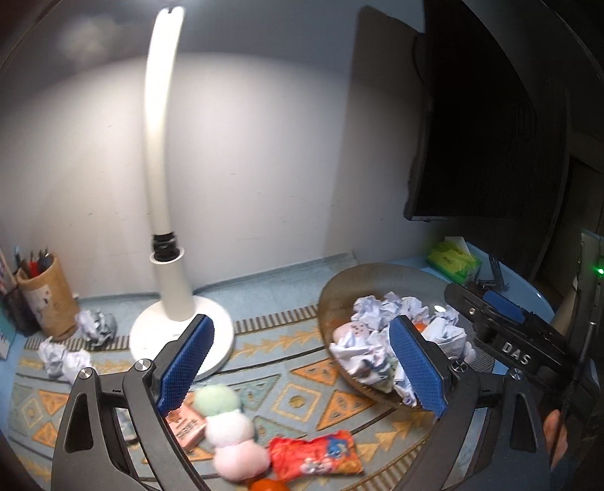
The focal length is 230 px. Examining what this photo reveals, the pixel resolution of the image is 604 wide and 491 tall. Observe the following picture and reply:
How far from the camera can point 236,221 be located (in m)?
0.354

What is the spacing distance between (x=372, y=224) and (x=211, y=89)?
0.391m

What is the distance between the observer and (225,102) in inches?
10.21

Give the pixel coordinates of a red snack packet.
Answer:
[317, 457]

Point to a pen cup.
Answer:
(45, 298)

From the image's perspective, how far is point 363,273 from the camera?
15.01 inches

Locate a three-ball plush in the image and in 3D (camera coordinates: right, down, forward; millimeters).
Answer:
(227, 423), at (-70, 167, 173)

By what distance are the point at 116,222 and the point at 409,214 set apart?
46.8 cm

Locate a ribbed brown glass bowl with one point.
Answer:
(340, 287)

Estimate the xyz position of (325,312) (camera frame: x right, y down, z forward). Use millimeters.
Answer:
(34, 78, 298)

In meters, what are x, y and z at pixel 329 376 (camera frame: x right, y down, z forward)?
(0.040, 0.161, 0.269)

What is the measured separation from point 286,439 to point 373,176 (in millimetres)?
438

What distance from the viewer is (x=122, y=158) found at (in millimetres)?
233

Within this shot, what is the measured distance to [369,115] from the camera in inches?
13.64

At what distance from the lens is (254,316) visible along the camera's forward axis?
0.353 m

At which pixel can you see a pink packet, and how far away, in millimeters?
(187, 425), 168 millimeters

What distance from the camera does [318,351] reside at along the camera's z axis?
1.007 ft

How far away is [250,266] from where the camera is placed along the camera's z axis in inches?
15.88

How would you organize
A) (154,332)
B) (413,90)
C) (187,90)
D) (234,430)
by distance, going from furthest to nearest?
(413,90)
(154,332)
(187,90)
(234,430)

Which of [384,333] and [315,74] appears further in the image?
[315,74]

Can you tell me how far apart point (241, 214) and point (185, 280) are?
13.4cm

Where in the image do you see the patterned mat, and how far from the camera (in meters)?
[302, 397], 0.240 meters
